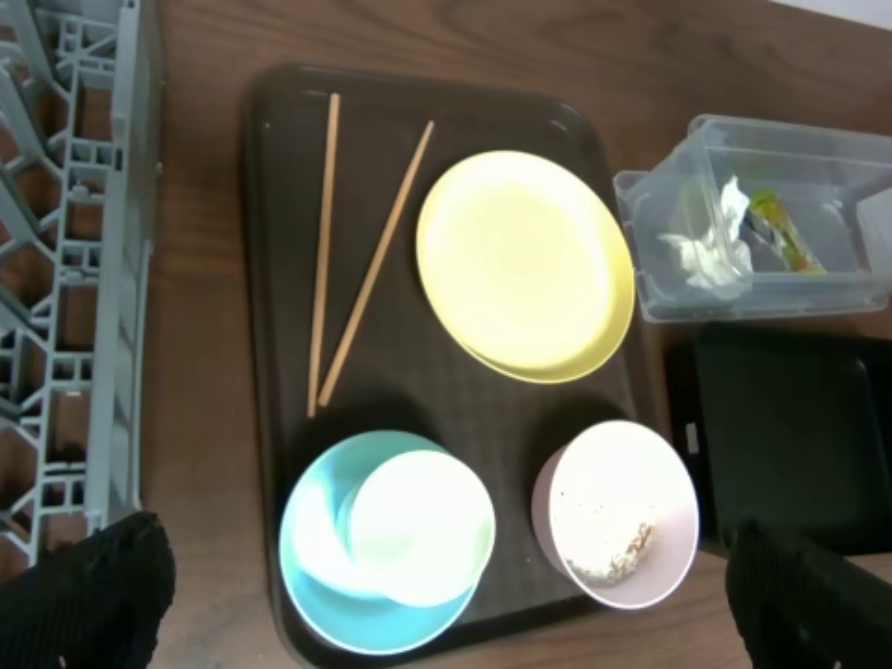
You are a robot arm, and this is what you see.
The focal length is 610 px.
Is the white bowl at pixel (612, 484) neither left of the centre nor in the exact middle of the photo?
=> Yes
Sweeping sideways from the photo's centre, which direction gets you to the white bowl at pixel (612, 484) before you hit the edge, left or right?
=> Right
